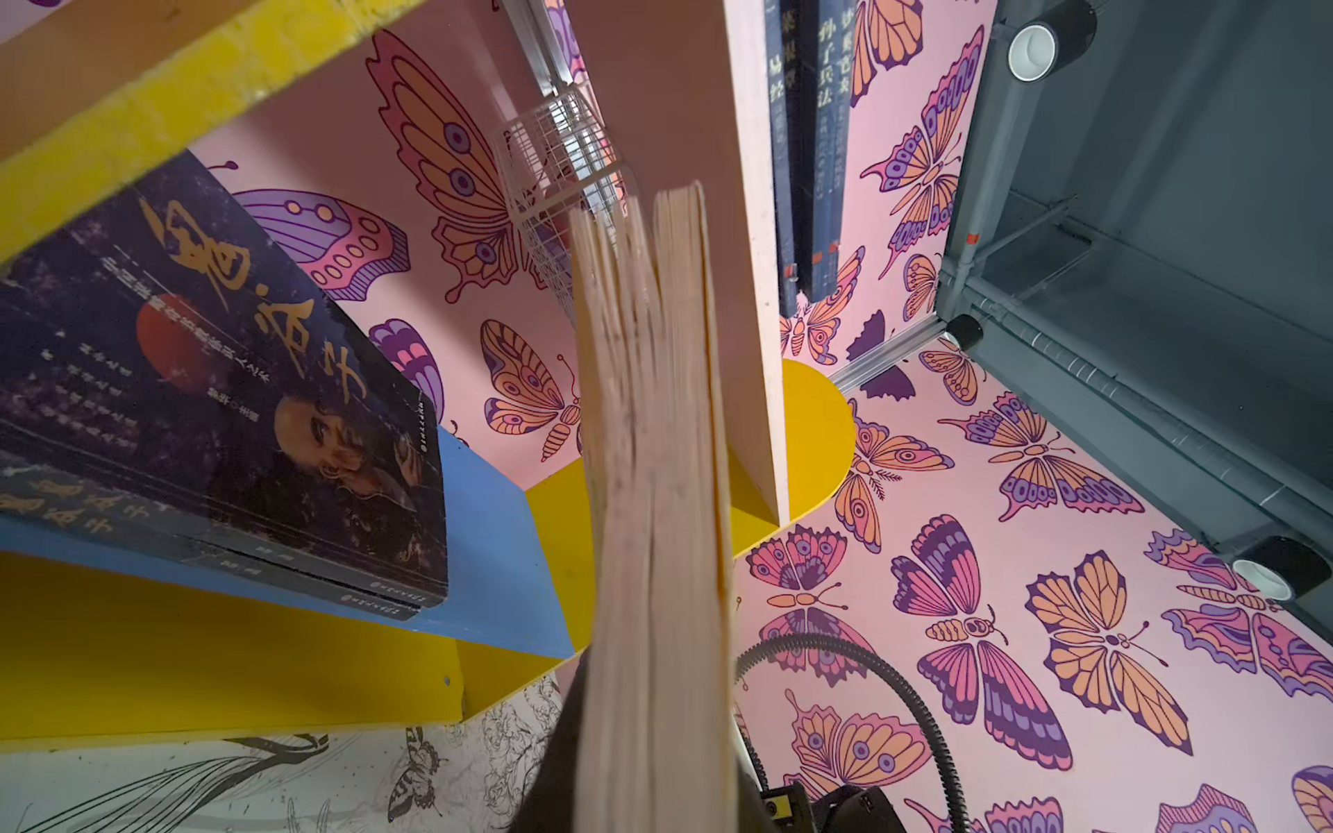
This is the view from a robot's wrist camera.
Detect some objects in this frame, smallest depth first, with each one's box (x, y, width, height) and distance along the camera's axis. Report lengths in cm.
1. blue book: [807, 0, 39, 303]; 15.8 cm
2. blue book: [764, 0, 33, 317]; 15.9 cm
3. blue book: [824, 1, 32, 287]; 15.9 cm
4. dark purple book: [0, 153, 447, 453]; 17.3 cm
5. yellow shelf: [0, 361, 855, 388]; 24.4 cm

